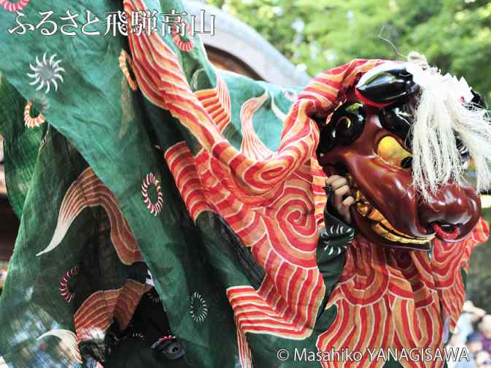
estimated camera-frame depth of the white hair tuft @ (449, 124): 156 centimetres
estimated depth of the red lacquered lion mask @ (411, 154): 158 centimetres
